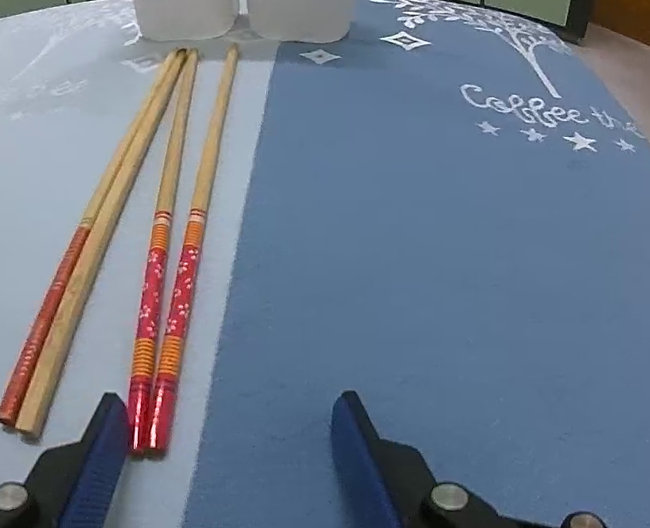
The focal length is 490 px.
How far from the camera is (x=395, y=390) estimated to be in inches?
5.26

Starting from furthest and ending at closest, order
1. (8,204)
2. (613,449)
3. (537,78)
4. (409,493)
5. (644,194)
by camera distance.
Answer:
(537,78)
(644,194)
(8,204)
(613,449)
(409,493)

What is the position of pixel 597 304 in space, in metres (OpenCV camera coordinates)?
(0.103, 0.013, 0.160)

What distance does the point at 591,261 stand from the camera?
17.4cm

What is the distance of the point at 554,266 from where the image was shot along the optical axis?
0.170 meters

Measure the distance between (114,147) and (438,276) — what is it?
0.151 m

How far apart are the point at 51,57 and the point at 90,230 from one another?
0.202m

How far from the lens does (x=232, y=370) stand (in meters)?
0.134

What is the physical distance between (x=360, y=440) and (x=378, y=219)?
0.097 meters

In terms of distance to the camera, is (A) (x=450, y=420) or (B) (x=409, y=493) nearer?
(B) (x=409, y=493)

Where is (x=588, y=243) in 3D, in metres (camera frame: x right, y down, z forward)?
(0.111, -0.009, 0.180)

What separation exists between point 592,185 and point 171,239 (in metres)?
0.192

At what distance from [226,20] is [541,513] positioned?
310 millimetres

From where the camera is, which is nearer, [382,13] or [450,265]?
[450,265]

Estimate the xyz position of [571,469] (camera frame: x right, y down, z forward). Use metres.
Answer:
(0.074, 0.057, 0.119)

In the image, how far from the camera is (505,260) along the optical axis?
170 millimetres

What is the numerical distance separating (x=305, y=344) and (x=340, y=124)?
11.9cm

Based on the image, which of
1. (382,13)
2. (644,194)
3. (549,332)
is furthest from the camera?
(382,13)

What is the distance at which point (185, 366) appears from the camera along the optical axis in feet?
0.438

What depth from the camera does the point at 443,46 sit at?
29.3 cm

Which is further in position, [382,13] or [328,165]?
[382,13]

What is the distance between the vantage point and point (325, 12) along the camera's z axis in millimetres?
272

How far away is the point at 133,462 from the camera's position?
0.370 ft
